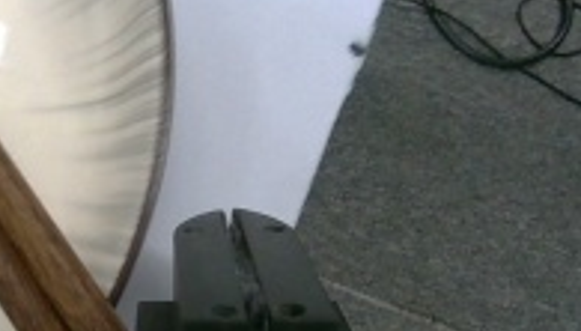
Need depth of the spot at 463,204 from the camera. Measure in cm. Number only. 88.9
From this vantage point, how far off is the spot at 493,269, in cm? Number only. 88.0
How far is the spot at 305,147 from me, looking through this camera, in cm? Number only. 14.7
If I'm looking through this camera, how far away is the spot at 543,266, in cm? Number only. 89.8
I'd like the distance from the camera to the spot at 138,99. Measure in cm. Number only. 11.2
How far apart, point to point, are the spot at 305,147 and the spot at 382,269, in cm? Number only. 72.1
